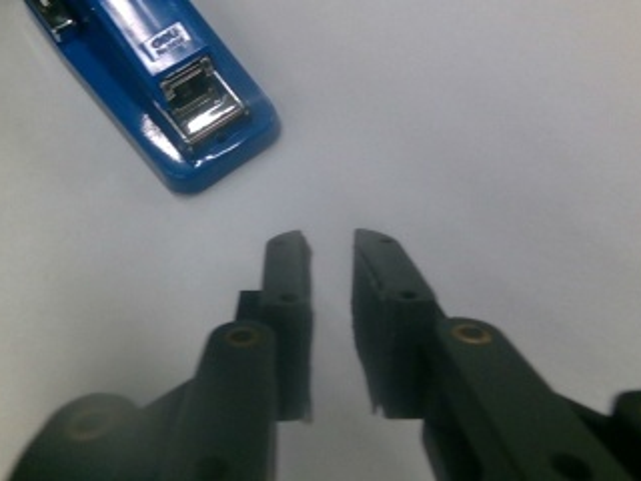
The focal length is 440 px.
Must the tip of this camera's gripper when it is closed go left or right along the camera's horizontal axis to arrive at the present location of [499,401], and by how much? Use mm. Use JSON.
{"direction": "right", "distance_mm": 22}

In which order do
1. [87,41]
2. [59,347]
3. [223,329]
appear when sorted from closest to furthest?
[223,329] < [59,347] < [87,41]

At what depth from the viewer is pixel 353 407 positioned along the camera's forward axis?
135 mm

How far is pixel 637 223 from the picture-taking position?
0.162 m

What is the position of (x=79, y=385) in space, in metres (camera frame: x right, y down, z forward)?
(-0.077, 0.046, 0.133)

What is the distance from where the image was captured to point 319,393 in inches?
5.35

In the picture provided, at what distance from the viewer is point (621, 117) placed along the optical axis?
17.7 cm

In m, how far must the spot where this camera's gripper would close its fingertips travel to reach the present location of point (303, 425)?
0.054

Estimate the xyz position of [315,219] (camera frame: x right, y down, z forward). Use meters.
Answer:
(-0.002, -0.007, 0.156)

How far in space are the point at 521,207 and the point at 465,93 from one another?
52mm

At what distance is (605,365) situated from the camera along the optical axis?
14.4cm

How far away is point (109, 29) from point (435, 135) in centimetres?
12.6

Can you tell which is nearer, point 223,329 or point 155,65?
point 223,329

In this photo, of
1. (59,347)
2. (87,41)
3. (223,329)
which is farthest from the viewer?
(87,41)

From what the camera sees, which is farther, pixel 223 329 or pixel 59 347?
pixel 59 347

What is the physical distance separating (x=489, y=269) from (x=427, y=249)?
0.022 m

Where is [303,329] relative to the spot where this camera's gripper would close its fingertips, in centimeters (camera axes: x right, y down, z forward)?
(-0.4, 0.9, -3.6)

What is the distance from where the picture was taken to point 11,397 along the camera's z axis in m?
0.131

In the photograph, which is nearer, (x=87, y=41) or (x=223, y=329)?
(x=223, y=329)

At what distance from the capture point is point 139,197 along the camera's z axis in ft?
0.512

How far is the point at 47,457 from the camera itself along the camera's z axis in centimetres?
5.1

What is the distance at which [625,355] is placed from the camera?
0.477 feet

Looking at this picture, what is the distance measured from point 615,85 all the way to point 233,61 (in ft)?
0.502

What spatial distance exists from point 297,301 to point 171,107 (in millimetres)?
103

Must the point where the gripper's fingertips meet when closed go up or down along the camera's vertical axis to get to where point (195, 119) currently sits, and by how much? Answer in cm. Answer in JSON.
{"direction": "up", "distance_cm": 4.9}

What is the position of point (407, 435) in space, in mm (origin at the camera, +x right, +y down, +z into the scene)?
(26, 59, 133)
